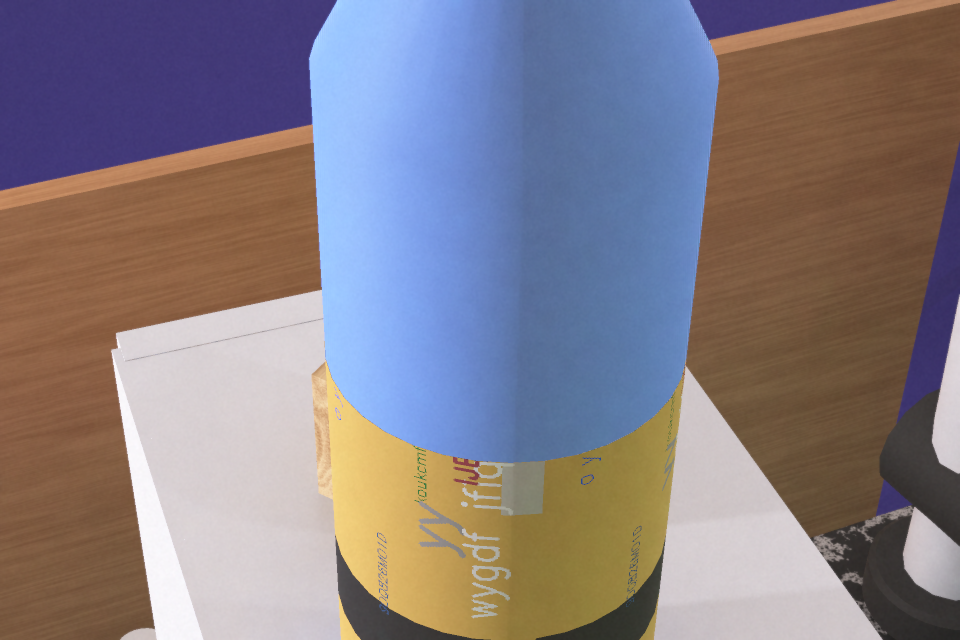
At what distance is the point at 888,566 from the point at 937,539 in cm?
5.3

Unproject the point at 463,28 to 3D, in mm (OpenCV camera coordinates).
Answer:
(-3, -56, 329)

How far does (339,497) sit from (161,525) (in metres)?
0.19

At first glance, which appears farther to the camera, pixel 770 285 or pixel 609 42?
pixel 770 285

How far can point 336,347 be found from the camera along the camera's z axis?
1.285ft

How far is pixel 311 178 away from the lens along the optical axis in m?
1.07

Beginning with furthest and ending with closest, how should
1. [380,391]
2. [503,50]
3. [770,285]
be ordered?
[770,285], [380,391], [503,50]

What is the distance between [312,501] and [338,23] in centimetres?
26.8

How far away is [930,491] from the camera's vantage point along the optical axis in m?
1.03

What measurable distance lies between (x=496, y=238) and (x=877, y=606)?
2.692ft

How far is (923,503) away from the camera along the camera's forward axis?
104.2 centimetres

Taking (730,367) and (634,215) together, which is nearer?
(634,215)

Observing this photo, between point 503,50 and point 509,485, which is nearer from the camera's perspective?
point 503,50

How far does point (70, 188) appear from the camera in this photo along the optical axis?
1010 millimetres

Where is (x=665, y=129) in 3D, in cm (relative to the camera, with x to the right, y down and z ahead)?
(3.7, -3.8, 34.2)

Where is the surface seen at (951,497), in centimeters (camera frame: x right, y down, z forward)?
(28.2, 10.6, 101.8)

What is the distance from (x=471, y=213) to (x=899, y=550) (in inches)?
32.94

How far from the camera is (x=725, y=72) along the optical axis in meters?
1.16

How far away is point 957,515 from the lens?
1016 millimetres

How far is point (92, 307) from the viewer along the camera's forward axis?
1059 millimetres

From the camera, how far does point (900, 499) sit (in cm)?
209.5

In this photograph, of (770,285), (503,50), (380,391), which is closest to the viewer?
(503,50)

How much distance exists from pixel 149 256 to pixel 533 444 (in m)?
0.71
